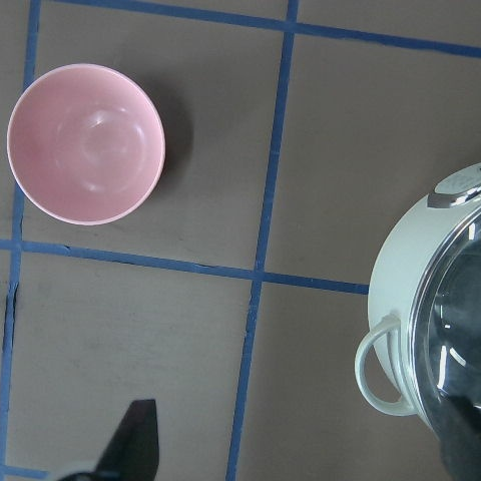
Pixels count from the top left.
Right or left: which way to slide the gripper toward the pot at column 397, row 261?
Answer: For the pot at column 397, row 261, it's right.
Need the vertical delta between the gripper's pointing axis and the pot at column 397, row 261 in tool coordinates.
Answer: 0.019 m up.
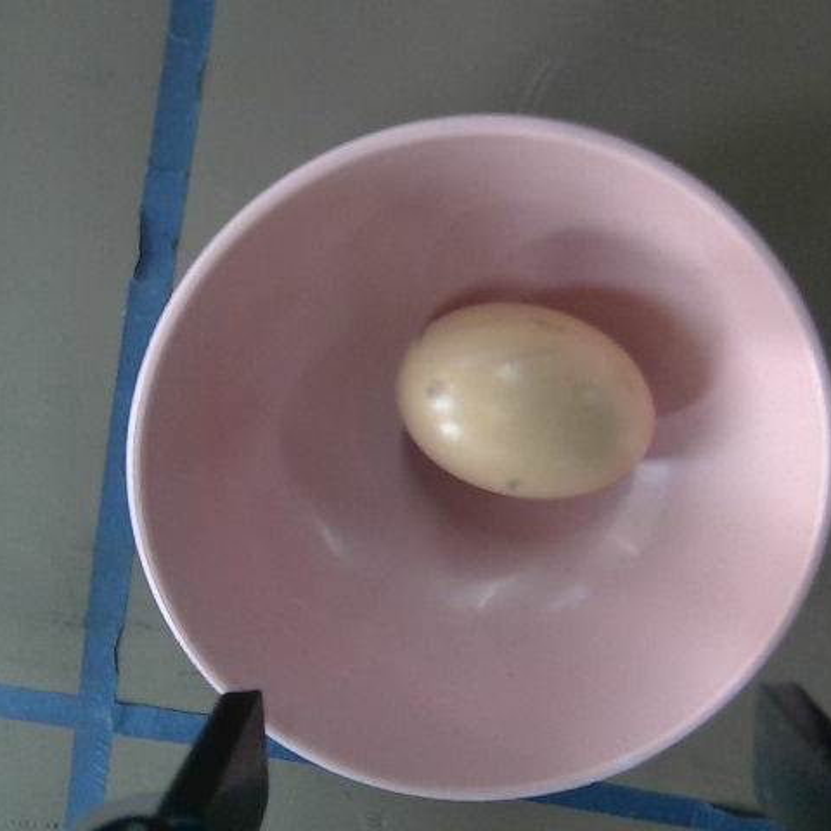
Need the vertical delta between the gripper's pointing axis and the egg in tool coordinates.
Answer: 0.061 m up.
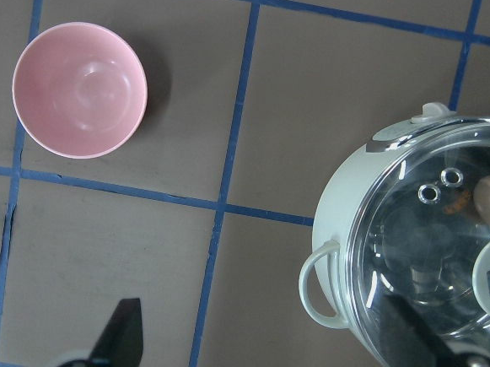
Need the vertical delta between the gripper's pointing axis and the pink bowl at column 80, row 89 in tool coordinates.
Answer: 0.114 m up.
